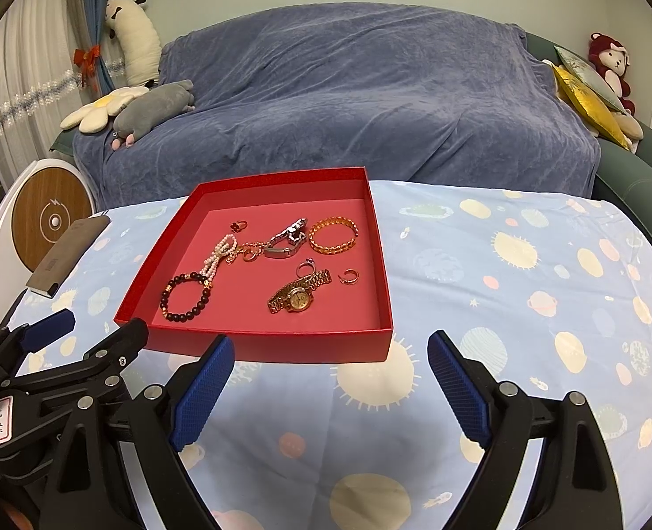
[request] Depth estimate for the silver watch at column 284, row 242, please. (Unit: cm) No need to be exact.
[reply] Close to 32 cm.
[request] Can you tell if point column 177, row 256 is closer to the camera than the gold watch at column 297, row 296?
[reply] no
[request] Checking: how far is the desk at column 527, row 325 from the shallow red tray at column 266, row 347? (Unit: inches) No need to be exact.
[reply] Approximately 9 in.
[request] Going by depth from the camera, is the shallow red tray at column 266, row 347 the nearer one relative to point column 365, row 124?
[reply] yes
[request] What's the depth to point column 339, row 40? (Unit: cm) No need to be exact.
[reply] Somewhere near 88 cm.
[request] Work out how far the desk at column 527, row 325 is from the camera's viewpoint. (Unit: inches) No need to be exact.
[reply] It's roughly 8 in from the lens.
